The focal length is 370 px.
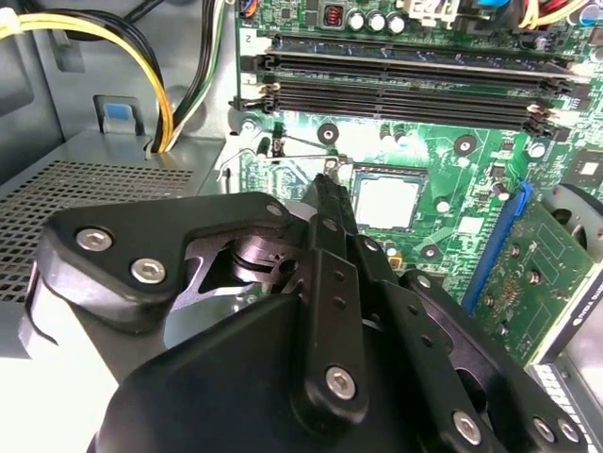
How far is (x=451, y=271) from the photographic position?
0.25 m

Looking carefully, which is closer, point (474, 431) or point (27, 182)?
point (474, 431)

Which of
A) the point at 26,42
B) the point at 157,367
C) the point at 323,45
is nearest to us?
the point at 157,367

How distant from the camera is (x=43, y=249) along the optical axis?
0.07 m

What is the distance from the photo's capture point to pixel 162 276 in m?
0.07

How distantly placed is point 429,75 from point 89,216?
16.2cm

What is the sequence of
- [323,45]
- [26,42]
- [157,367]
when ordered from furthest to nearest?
[26,42] > [323,45] > [157,367]

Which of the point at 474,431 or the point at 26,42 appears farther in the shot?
the point at 26,42

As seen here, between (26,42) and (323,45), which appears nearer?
(323,45)

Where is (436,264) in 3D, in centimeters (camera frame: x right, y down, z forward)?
(9.1, 2.7, 25.0)

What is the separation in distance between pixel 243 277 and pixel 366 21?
12.6 cm

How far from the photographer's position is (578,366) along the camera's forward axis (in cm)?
27.8

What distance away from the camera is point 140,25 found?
0.19 meters

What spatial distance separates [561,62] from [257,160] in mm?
154

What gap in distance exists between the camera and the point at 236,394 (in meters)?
0.06

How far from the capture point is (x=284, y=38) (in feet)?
0.55

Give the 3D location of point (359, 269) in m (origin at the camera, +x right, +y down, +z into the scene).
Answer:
(0.018, 0.014, 0.116)

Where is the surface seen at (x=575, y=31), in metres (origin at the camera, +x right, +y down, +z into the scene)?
(0.124, -0.087, 0.167)

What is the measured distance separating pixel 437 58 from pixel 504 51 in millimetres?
43

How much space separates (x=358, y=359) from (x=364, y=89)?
147 millimetres

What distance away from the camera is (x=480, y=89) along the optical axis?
0.18m

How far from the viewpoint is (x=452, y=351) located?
10.3 centimetres

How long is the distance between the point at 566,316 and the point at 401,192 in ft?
0.33
